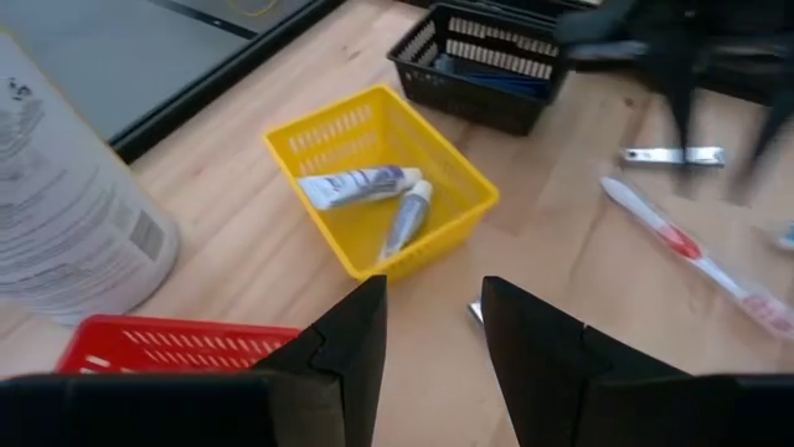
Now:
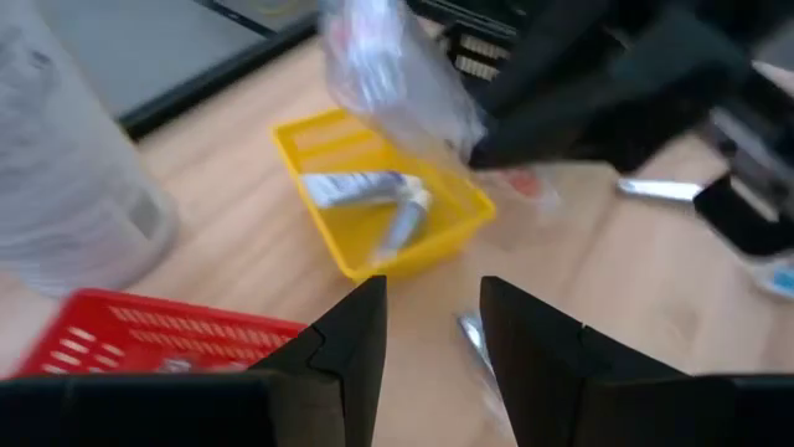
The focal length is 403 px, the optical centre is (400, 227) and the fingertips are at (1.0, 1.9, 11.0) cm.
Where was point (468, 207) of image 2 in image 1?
[470, 195]
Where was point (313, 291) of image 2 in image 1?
[321, 295]
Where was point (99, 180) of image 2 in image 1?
[98, 207]
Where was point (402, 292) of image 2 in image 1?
[408, 287]
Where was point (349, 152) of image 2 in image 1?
[345, 149]
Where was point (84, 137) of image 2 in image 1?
[76, 165]
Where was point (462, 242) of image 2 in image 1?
[467, 232]
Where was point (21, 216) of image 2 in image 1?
[28, 252]
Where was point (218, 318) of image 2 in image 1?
[230, 332]
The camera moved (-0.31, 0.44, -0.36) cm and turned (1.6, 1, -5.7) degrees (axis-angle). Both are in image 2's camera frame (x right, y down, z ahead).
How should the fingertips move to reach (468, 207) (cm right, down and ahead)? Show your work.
In image 1: (470, 195)
Lens distortion: small
Corrected for the turn = (470, 195) rotated by (-1.6, -1, 5.7) degrees = (465, 213)
Parallax in y = 213 - 207 = 6 px, too small to triangulate
Depth by eye ≈ 29.5 cm
Right of the camera = (x - centre x) · depth / focal length = (468 - 400) · 29.5 / 403 = 5.0 cm
Down from the camera = (y - centre y) · depth / focal length = (207 - 227) · 29.5 / 403 = -1.5 cm
Offset = (right, down, depth) - fingertips = (5.0, -1.5, 29.5) - (1.0, 1.9, 11.0) = (4.0, -3.4, 18.5) cm
Between the fingers? no
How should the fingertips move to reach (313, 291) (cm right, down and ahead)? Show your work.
In image 1: (321, 295)
Lens distortion: small
Corrected for the turn = (321, 295) rotated by (-1.6, -1, 5.7) degrees = (306, 298)
Parallax in x = 306 - 313 = -7 px, too small to triangulate
Depth by eye ≈ 29.3 cm
Right of the camera = (x - centre x) · depth / focal length = (313 - 400) · 29.3 / 403 = -6.3 cm
Down from the camera = (y - centre y) · depth / focal length = (291 - 227) · 29.3 / 403 = 4.7 cm
Offset = (right, down, depth) - fingertips = (-6.3, 4.7, 29.3) - (1.0, 1.9, 11.0) = (-7.3, 2.8, 18.3) cm
Between the fingers? no
